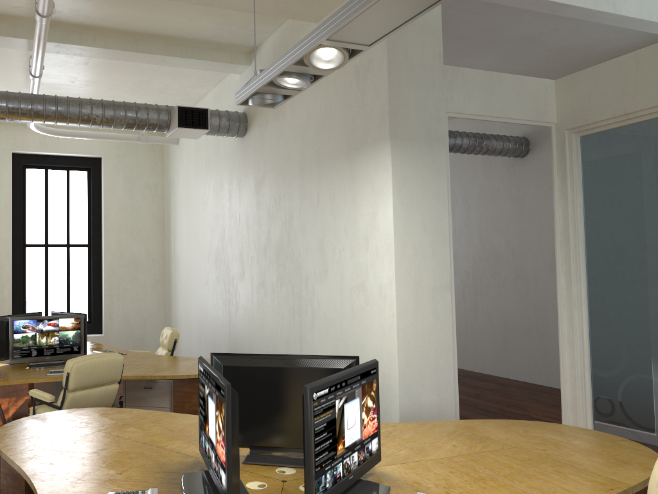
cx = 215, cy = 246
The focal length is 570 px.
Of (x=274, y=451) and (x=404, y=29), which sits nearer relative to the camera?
(x=274, y=451)

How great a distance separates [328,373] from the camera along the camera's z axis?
296cm

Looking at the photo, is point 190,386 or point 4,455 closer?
point 4,455

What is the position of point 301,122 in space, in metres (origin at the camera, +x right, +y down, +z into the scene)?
(0.88, -1.27, 5.82)

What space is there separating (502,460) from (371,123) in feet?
9.00

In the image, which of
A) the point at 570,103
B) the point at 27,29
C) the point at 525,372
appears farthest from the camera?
the point at 525,372

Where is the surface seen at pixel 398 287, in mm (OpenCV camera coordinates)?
(1415, 311, 4409)

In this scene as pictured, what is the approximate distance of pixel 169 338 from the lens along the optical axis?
7416mm

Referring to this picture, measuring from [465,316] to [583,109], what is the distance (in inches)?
227

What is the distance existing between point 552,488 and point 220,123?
533cm

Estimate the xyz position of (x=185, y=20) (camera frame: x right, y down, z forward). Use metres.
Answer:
(-0.32, -2.42, 6.08)

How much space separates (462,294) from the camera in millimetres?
9994

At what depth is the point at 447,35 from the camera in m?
6.57

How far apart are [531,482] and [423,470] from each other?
47 cm

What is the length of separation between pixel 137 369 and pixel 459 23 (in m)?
5.13

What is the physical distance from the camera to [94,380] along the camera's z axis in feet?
16.8

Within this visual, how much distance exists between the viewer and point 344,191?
506cm

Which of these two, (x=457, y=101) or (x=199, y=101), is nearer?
(x=457, y=101)

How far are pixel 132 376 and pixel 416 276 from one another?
2858 mm

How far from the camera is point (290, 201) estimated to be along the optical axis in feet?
19.8

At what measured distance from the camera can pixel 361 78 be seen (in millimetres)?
4823

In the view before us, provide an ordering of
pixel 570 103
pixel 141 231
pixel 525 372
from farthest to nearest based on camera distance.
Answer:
pixel 141 231 > pixel 525 372 > pixel 570 103

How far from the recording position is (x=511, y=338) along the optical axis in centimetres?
903
